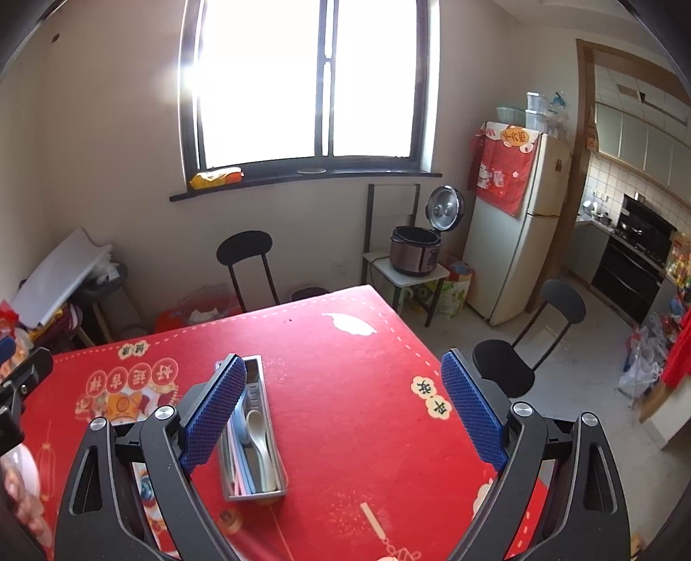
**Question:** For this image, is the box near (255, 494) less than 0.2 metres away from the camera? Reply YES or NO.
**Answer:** NO

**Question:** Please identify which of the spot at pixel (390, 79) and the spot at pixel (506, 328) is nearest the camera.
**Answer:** the spot at pixel (390, 79)

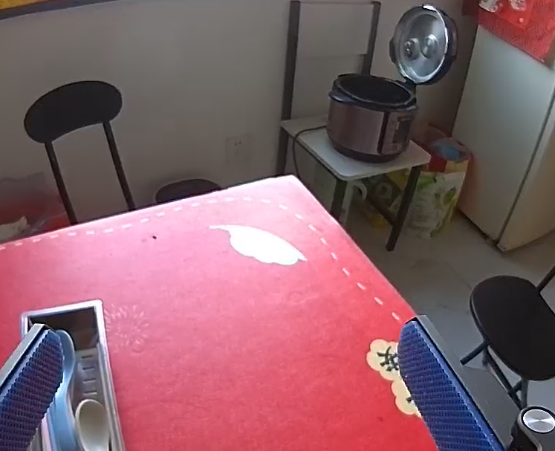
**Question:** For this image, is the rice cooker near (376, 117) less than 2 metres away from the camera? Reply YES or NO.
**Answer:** YES

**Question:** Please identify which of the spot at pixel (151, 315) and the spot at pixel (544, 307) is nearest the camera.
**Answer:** the spot at pixel (151, 315)

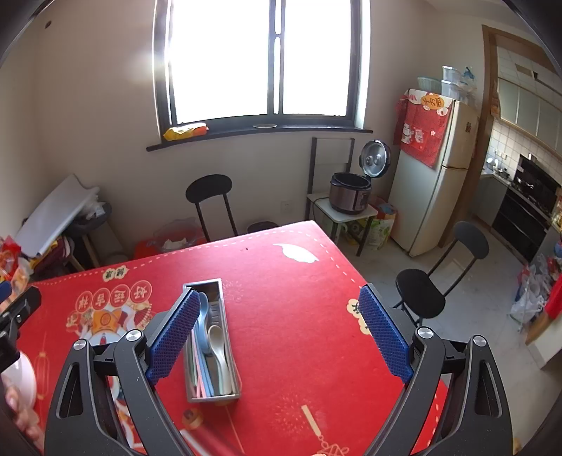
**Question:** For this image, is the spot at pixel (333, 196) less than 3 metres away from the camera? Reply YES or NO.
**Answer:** YES

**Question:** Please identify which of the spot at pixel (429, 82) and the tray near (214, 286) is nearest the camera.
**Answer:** the tray near (214, 286)

